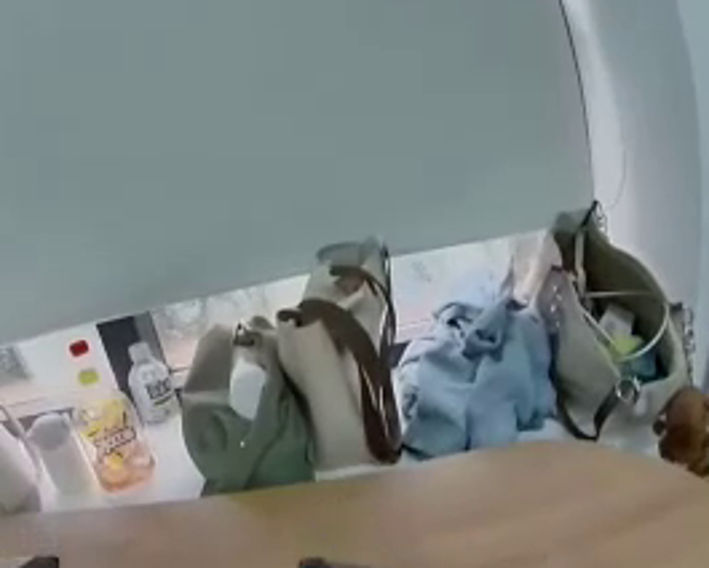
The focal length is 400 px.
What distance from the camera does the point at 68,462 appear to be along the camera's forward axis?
468mm

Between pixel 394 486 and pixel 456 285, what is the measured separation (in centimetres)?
39.1

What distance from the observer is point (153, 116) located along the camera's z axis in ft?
1.825

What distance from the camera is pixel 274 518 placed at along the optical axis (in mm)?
374

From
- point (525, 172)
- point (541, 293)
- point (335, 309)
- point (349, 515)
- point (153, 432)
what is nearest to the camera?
point (349, 515)

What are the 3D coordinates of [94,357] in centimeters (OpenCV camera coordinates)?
(-38.3, 10.3, 51.9)

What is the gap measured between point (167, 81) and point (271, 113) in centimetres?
16.3

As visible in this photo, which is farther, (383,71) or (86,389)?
(383,71)

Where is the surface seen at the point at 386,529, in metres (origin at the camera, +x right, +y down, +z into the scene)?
(0.045, 0.225, 0.359)

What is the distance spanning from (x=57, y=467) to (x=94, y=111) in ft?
1.882

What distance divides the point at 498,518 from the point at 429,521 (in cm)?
6.6

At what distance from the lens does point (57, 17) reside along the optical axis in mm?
482

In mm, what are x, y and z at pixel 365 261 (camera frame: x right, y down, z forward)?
(15, -32, 610)

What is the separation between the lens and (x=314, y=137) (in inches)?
24.78

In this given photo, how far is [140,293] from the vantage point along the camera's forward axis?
0.598 m

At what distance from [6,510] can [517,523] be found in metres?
0.640

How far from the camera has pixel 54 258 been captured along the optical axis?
0.547 m

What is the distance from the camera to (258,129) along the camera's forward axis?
0.604 metres

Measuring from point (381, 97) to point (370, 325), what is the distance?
346 mm

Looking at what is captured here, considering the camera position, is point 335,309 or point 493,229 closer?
point 335,309

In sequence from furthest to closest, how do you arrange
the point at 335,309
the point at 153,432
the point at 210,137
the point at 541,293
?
the point at 541,293, the point at 210,137, the point at 153,432, the point at 335,309

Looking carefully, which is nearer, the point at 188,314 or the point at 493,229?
the point at 188,314

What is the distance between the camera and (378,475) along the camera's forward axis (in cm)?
43.7
